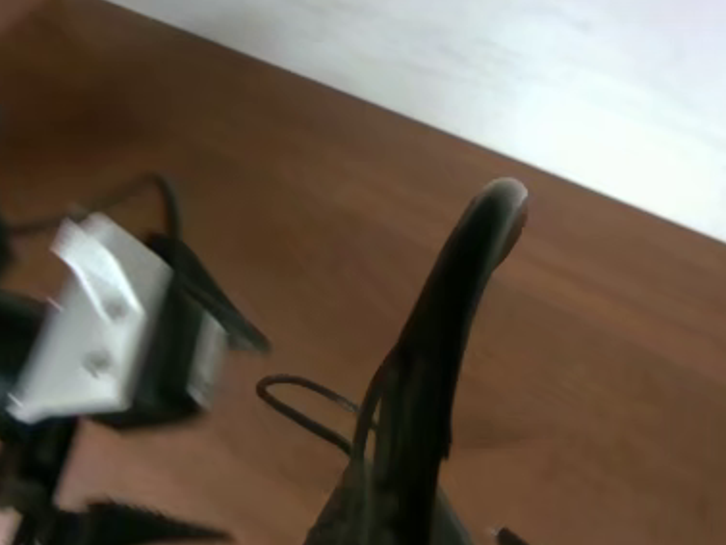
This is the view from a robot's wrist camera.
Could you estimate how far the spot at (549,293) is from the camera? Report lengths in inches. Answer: 24.5 inches.
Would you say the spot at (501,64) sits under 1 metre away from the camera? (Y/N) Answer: Y.
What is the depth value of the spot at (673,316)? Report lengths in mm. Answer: 595 millimetres.
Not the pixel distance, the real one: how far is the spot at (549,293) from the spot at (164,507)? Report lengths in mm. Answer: 412 millimetres.
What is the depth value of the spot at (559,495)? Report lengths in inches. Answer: 20.8 inches.
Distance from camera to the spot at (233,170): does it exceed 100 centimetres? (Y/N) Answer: N.
